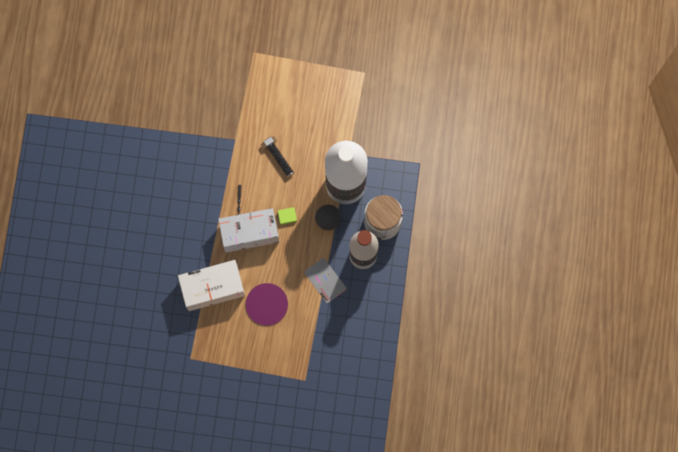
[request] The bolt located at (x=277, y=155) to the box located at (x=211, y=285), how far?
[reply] About 33cm
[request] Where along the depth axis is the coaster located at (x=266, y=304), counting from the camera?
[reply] About 364cm
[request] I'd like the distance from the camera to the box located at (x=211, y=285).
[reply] About 358cm
